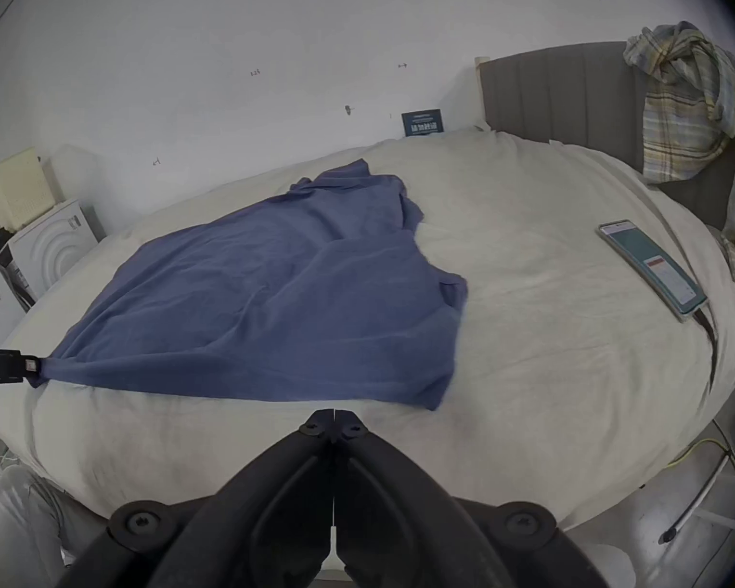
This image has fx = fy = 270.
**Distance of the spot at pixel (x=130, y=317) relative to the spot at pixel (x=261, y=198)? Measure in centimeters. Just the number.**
43.5

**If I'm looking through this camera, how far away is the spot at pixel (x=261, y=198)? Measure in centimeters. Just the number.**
61.4

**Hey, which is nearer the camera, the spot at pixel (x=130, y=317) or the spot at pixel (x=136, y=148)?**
spot at pixel (x=130, y=317)

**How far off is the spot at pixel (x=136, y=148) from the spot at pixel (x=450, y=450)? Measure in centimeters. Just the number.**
165.3

